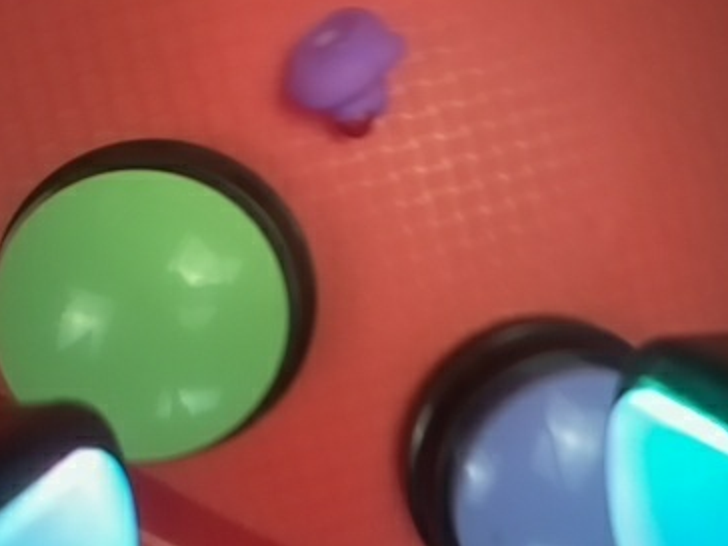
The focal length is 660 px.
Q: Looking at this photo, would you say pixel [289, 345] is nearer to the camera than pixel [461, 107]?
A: Yes.
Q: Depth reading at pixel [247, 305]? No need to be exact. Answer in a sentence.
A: Its depth is about 6 in.
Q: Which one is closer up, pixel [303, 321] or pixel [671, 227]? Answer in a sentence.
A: Pixel [303, 321] is closest.
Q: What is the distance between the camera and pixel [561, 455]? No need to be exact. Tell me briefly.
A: About 7 in from the camera.
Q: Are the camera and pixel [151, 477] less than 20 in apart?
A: Yes.
